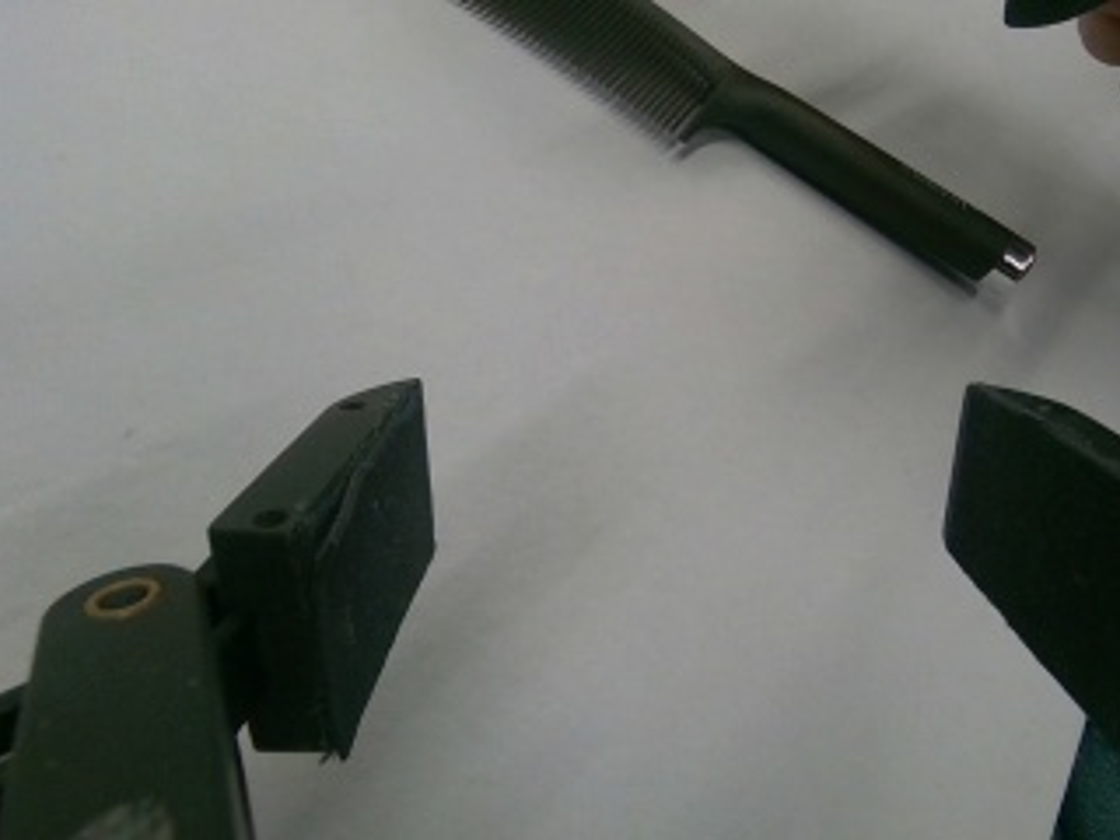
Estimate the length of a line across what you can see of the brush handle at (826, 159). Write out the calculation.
Real size ≈ 11.7 cm
Endpoints: (715, 94), (1020, 273)
Size in the image = √((1020 - 715)² + (273 - 94)²) = 354 px
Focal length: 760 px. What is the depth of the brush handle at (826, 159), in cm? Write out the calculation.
Depth = focal length · real size / size in the image = 760 · 11.7 / 354 = 25.1 cm
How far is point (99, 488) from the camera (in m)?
0.13
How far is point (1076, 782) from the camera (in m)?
0.18
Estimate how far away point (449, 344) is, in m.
0.17
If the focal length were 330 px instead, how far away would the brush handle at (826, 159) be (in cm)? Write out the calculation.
Depth = focal length · real size / size in the image = 330 · 11.7 / 354 = 10.9 cm
